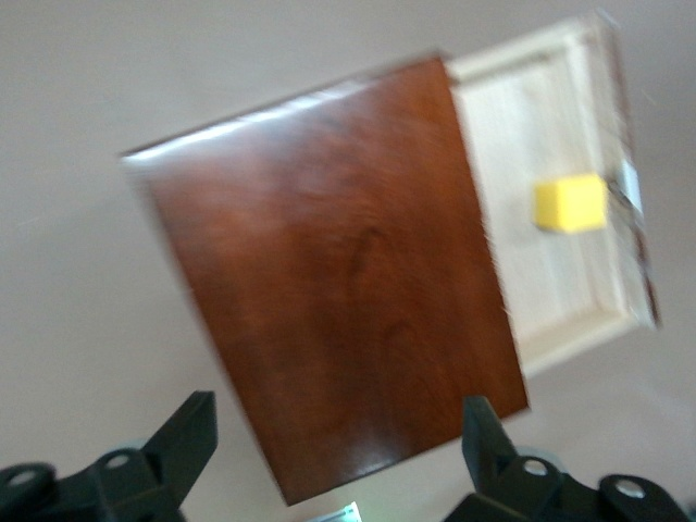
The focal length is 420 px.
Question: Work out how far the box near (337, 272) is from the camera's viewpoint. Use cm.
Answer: The distance between the lens and the box near (337, 272) is 35.4 cm.

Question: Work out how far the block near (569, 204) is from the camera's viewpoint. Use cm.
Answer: The distance between the lens and the block near (569, 204) is 43.5 cm.

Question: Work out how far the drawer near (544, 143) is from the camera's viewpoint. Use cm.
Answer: The distance between the lens and the drawer near (544, 143) is 46.0 cm.

